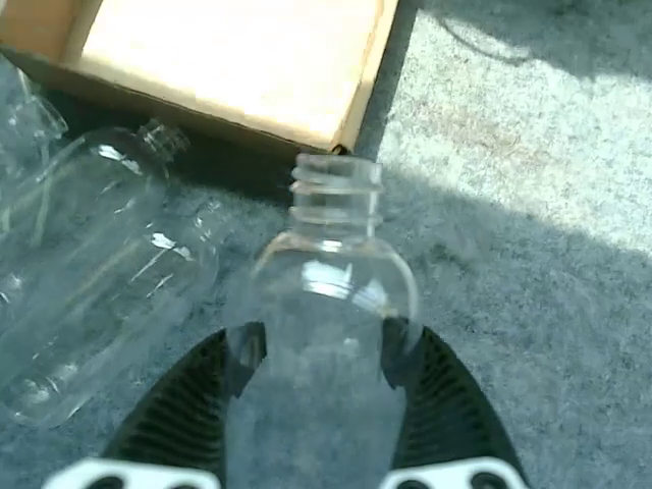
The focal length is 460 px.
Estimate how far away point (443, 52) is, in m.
0.244
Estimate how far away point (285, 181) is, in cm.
22.4
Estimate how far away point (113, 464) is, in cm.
7.4
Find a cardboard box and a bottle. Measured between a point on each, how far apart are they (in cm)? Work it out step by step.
Cardboard box: pixel (270, 75), depth ≈ 23.1 cm
Bottle: pixel (109, 274), depth ≈ 21.0 cm
Difference in the image plane ≈ 12.1 cm
Depth difference = 23.1 - 21.0 = 2.1 cm
Straight-line distance = √(difference in the image plane² + depth difference²) = √(12.1² + 2.1²) = 12.3 cm
